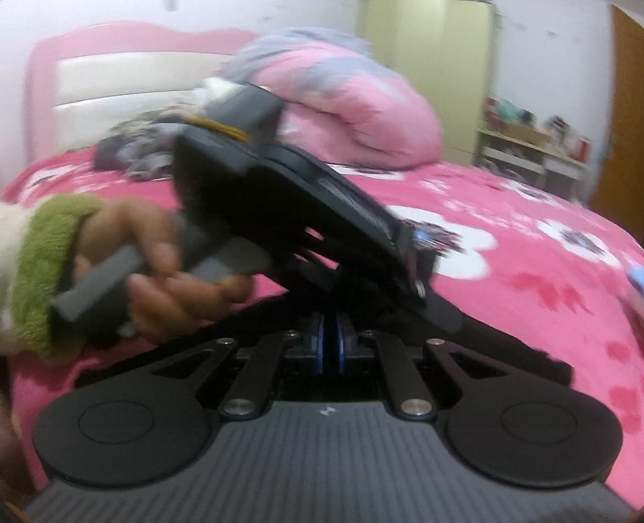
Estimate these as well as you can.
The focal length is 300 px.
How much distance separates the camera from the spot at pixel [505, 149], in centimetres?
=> From the lens, the spot at pixel [505, 149] is about 176.7 centimetres away.
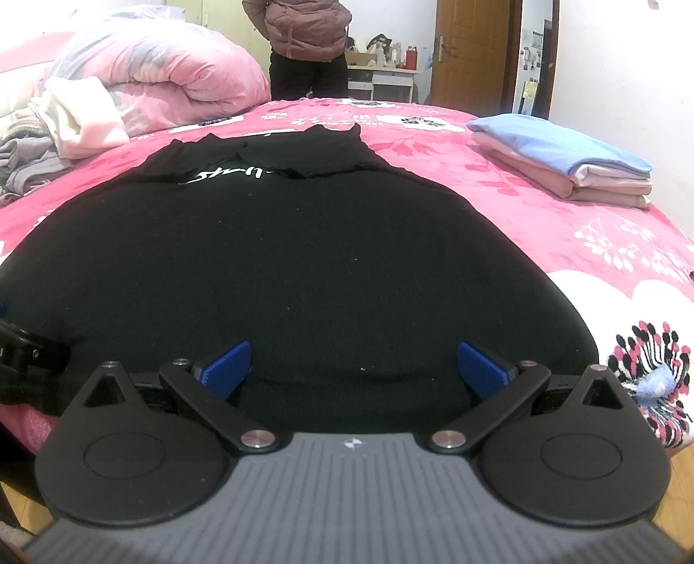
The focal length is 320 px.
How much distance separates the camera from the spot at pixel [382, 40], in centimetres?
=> From the lens, the spot at pixel [382, 40] is about 204.4 centimetres away.
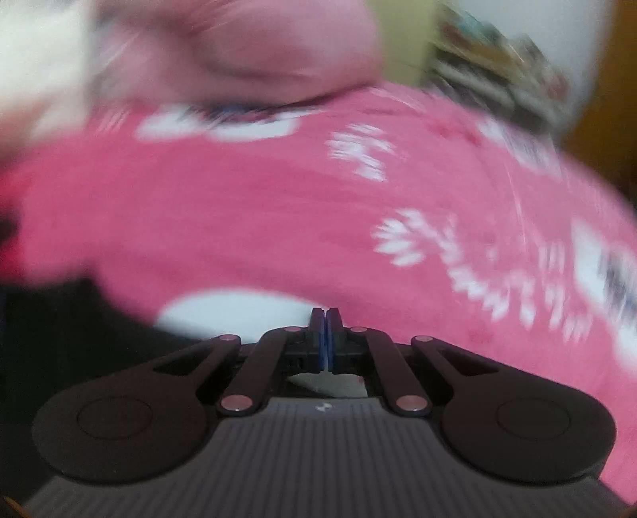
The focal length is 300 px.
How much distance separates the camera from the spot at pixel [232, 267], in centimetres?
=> From the lens, the spot at pixel [232, 267] is about 17.4 centimetres away.
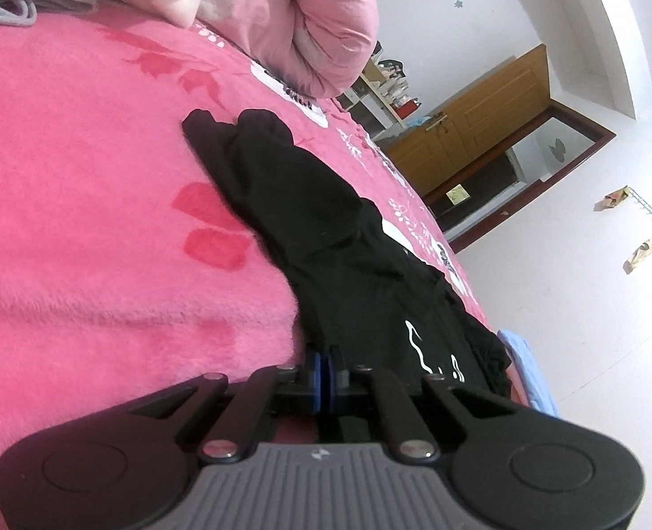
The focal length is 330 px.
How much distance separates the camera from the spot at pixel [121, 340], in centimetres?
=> From the lens, the spot at pixel [121, 340] is about 8.2 centimetres away.
